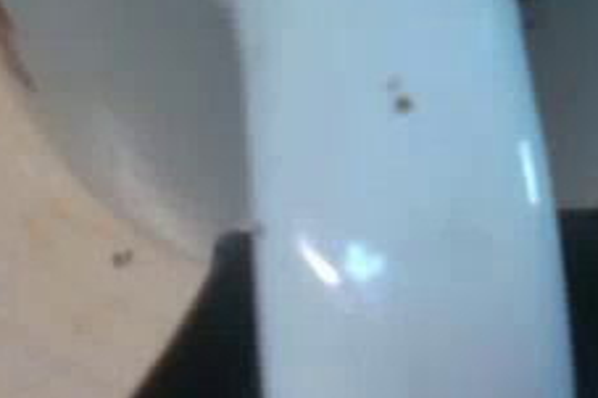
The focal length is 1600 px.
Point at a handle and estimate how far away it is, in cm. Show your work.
Pixel: (409, 285)
Edge pixels: (257, 249), (553, 217)
Size in pixels = √((553 − 257)² + (249 − 217)²) = 298 px
Real size ≈ 1.6 cm
Depth = focal length × real size / size in pixels = 1600 × 1.6 / 298 = 8.6 cm
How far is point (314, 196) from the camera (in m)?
0.082
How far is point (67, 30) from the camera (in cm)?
11.6
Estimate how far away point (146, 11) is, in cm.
10.8
